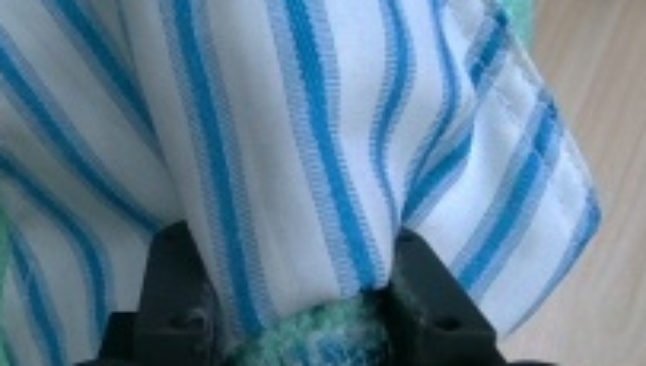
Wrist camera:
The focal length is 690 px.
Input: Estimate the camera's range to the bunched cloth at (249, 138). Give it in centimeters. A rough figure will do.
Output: 9 cm
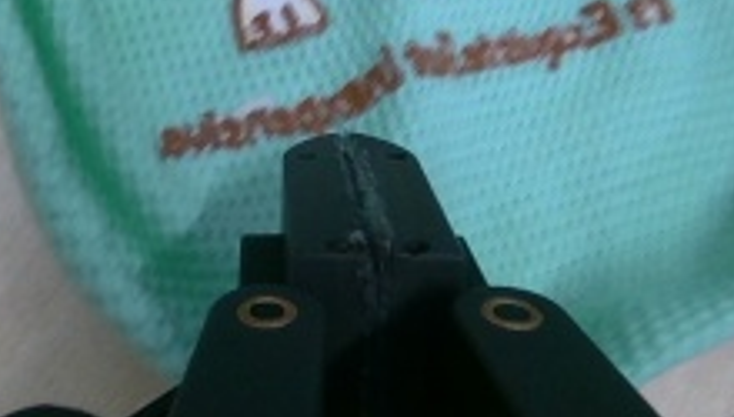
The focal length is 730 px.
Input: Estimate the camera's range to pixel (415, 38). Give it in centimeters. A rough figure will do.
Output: 13 cm
